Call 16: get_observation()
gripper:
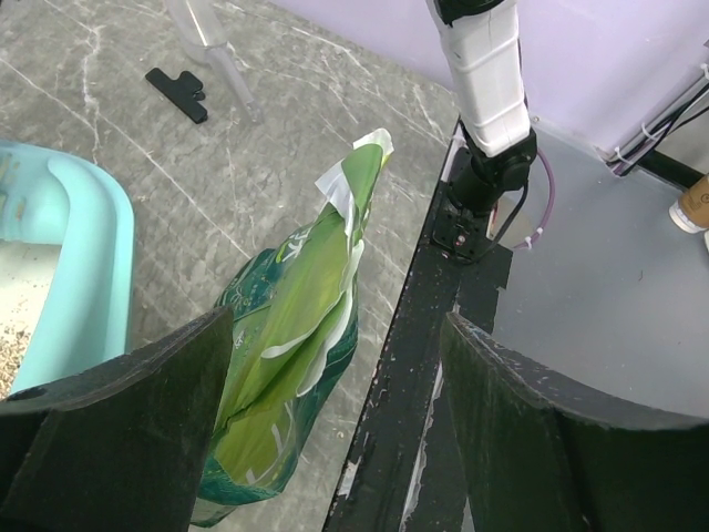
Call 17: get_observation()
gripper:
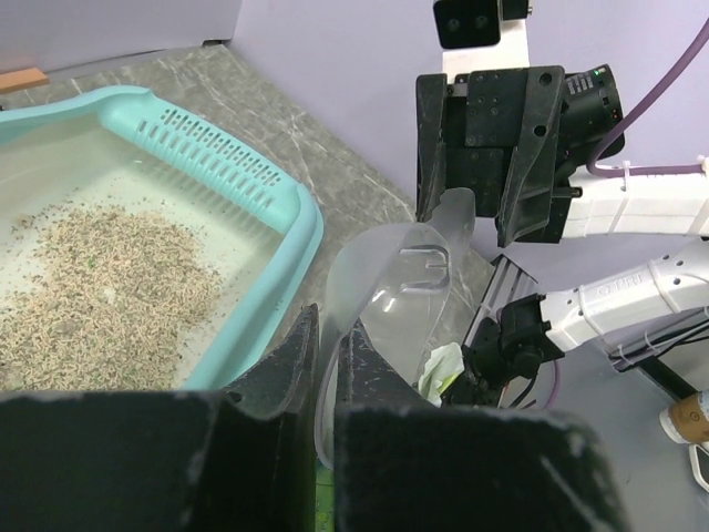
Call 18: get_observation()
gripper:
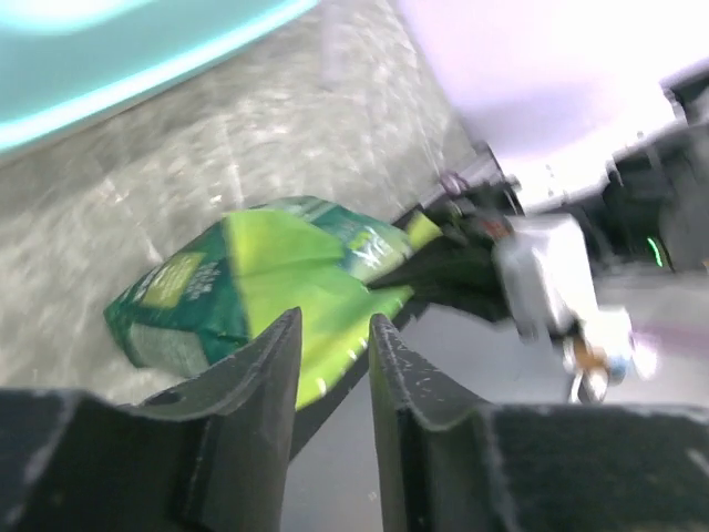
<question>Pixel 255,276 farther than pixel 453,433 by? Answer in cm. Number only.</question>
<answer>21.7</answer>
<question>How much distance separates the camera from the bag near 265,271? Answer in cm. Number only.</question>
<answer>26.0</answer>
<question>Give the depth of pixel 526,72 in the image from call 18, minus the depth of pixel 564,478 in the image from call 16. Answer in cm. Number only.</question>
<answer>65.8</answer>
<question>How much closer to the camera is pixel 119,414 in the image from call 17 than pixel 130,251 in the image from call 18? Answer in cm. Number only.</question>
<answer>33.8</answer>
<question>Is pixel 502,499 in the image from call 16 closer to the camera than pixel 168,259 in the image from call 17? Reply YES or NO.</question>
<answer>YES</answer>
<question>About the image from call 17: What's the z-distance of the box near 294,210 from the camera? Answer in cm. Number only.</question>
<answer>52.2</answer>
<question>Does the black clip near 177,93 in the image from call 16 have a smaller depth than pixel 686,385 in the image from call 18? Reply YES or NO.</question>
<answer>YES</answer>
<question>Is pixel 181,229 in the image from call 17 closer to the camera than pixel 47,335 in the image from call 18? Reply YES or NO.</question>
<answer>NO</answer>
